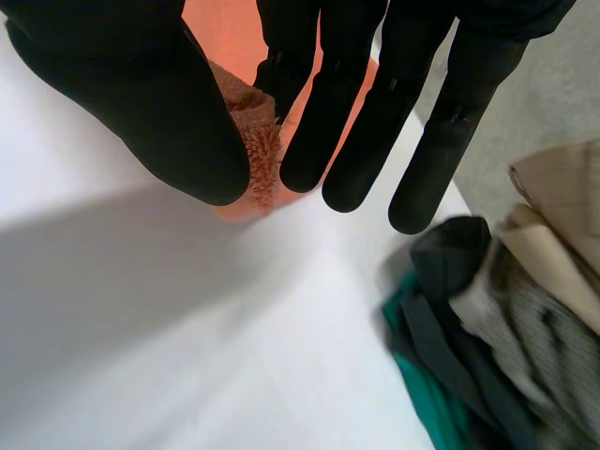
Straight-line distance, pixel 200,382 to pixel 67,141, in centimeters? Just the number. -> 14.7
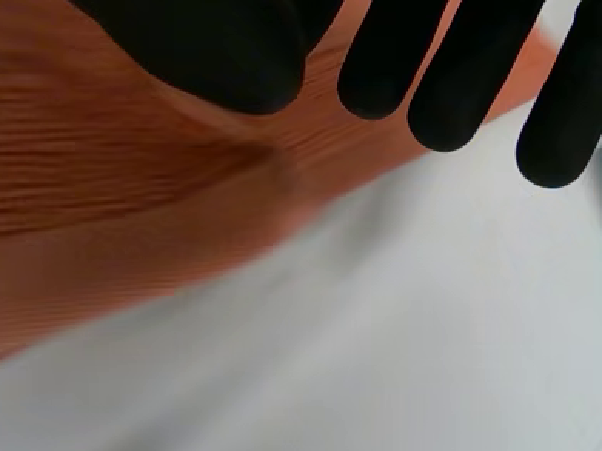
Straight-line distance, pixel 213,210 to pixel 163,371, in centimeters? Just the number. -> 4.5
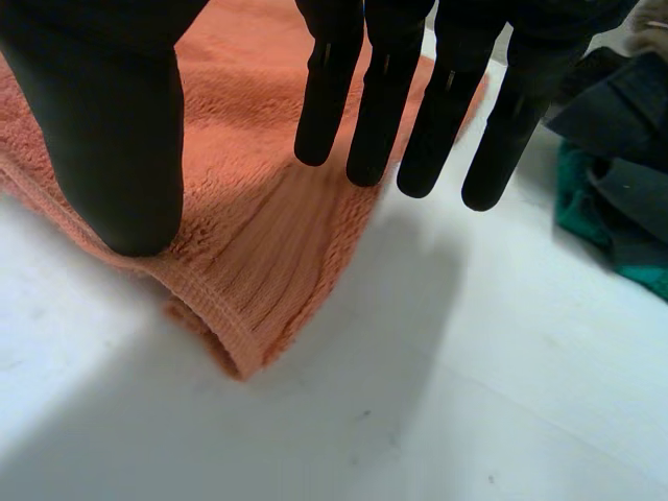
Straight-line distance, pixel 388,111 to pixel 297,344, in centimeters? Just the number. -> 7.9
